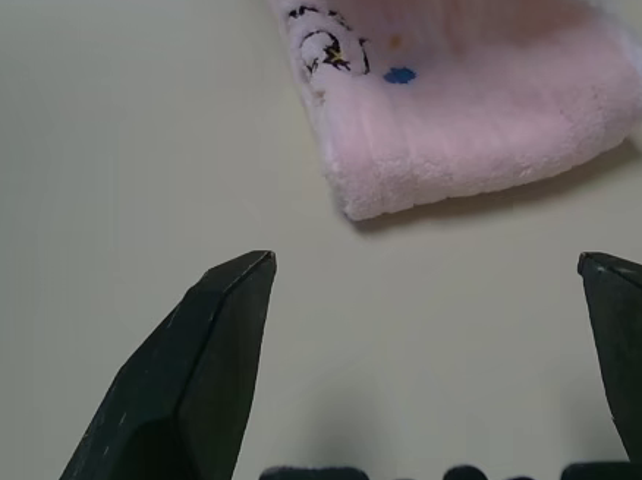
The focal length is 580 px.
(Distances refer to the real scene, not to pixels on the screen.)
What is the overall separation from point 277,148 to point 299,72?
0.112 feet

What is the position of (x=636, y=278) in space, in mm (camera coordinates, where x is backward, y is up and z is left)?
(-100, -7, -57)

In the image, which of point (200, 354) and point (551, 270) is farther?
point (551, 270)

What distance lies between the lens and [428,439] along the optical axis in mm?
167

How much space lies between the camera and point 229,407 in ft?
0.330

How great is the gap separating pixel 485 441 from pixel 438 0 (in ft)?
0.585

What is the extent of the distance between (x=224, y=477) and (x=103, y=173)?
0.497ft

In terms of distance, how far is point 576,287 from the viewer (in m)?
0.195

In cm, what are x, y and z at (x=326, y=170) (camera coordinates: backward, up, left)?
(-20.6, 2.5, -0.2)

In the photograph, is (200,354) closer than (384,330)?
Yes

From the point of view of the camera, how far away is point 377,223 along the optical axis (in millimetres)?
209

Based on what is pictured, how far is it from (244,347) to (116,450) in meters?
0.038

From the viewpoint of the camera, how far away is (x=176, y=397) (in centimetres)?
8.2

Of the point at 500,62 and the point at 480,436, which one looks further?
the point at 500,62

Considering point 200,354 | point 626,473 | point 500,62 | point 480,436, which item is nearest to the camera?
point 626,473

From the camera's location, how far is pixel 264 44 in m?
0.262

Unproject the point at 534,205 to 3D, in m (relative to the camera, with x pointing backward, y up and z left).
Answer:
(-0.214, 0.013, -0.081)

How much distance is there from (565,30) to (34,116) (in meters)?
0.213

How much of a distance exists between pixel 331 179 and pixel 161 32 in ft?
0.397

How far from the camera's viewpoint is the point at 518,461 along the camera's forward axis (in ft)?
0.537

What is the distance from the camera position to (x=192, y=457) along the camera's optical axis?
8.4 cm

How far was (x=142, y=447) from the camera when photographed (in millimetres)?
78

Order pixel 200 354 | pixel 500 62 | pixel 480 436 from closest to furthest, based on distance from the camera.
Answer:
pixel 200 354
pixel 480 436
pixel 500 62
